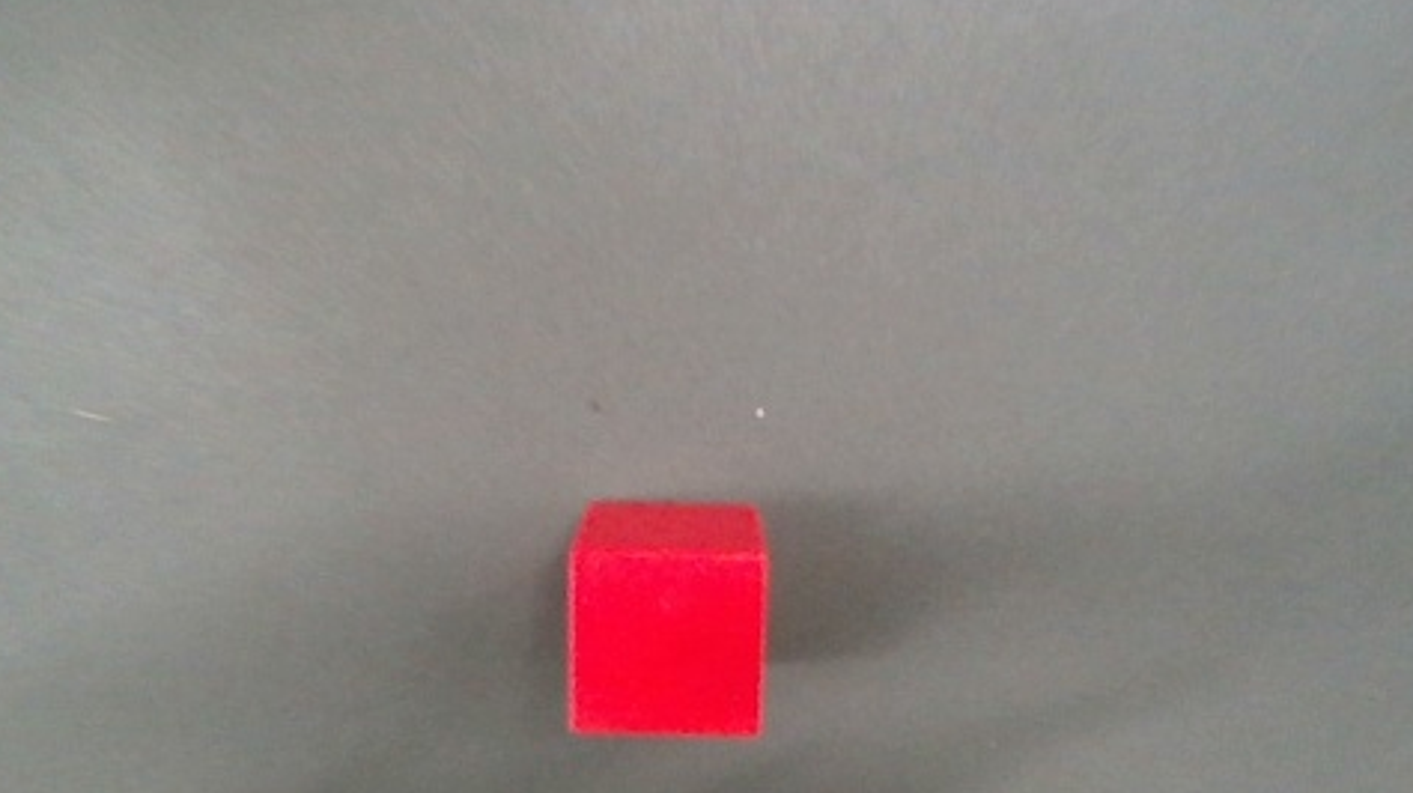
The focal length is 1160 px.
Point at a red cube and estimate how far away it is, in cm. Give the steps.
Pixel: (666, 573)
Edge pixels: (571, 616), (764, 622)
Apparent span = √((764 − 571)² + (622 − 616)²) = 193 px
True span ≈ 3.3 cm
Distance from the camera = focal length × true span / apparent span = 1160 × 3.3 / 193 = 19.8 cm
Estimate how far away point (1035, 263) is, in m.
0.228
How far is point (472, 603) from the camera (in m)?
0.241
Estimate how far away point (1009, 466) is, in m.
0.235
